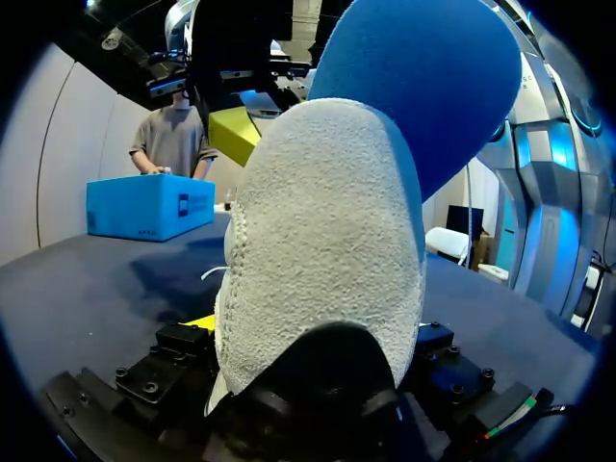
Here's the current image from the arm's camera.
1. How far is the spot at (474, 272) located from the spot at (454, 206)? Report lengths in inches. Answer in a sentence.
They're about 95.1 inches apart.
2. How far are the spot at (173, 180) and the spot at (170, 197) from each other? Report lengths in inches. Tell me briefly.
Around 1.5 inches, point to point.
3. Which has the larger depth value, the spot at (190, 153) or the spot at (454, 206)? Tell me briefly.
Probably the spot at (454, 206).
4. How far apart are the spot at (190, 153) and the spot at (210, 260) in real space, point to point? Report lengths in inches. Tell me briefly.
~33.6 inches
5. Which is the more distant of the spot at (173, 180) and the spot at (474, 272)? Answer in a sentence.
The spot at (173, 180) is the more distant one.
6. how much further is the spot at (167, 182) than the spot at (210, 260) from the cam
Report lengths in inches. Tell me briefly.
Roughly 2.0 inches.
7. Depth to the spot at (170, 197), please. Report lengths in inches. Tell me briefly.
Somewhere near 14.4 inches.
